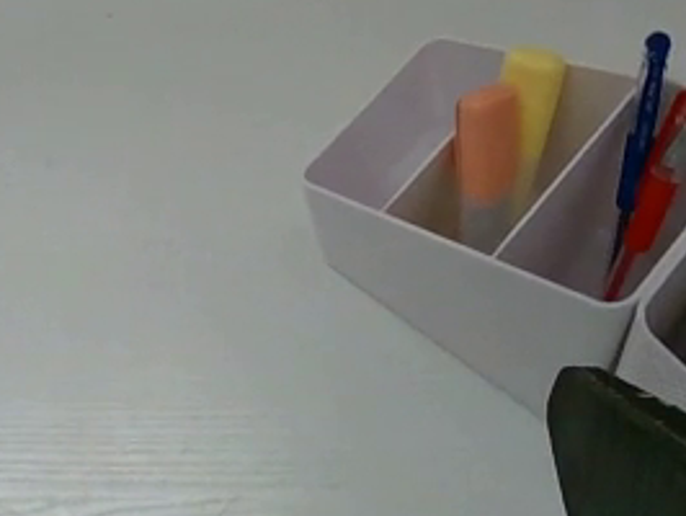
How far back from the lens is the white containers @ <457, 282> in m? Number only.
Answer: 0.386
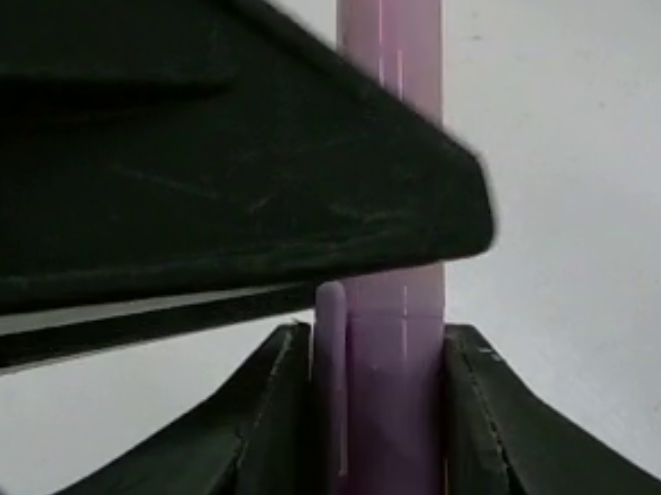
How far back from the lens is the translucent pink plastic marker @ <391, 7> in m? Number only.
Answer: 0.133
